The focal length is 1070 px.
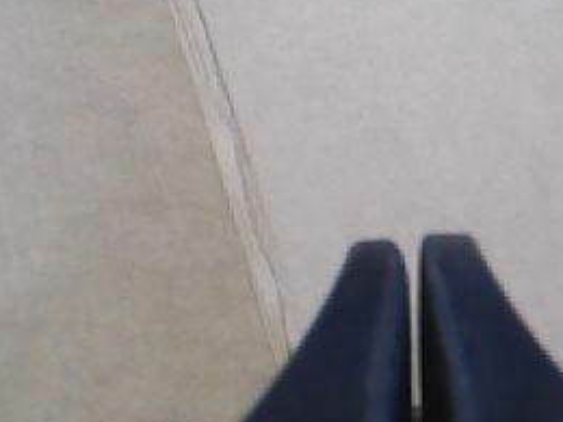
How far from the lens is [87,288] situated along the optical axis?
25.3cm

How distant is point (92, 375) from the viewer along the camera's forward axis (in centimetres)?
24.0

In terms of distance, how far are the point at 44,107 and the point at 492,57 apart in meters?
0.129

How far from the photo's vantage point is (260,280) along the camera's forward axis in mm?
288

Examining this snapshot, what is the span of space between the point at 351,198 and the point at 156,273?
2.33 inches

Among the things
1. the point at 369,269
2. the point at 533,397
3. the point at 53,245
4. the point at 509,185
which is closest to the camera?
the point at 533,397

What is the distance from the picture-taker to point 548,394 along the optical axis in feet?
0.280

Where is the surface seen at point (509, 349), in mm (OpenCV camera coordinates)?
(19, 12, 92)

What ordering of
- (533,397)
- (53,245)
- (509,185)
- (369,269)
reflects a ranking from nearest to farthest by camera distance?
(533,397)
(369,269)
(53,245)
(509,185)

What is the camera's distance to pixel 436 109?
12.16 inches

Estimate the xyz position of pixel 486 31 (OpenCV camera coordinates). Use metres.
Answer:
(0.062, -0.054, 0.321)

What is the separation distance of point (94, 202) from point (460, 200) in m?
0.097

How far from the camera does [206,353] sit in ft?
0.867

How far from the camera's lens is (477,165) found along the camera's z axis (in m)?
0.298

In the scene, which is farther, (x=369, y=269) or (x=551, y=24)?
(x=551, y=24)

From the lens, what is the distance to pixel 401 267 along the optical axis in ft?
0.367

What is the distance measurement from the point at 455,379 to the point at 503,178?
213 millimetres

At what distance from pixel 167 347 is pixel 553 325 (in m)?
0.095

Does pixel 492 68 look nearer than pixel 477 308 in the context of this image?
No

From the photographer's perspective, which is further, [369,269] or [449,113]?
[449,113]

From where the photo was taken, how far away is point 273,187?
0.301 metres

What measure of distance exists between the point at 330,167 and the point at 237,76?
0.043 metres

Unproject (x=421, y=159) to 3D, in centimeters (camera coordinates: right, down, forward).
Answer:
(3.9, -1.4, 30.1)
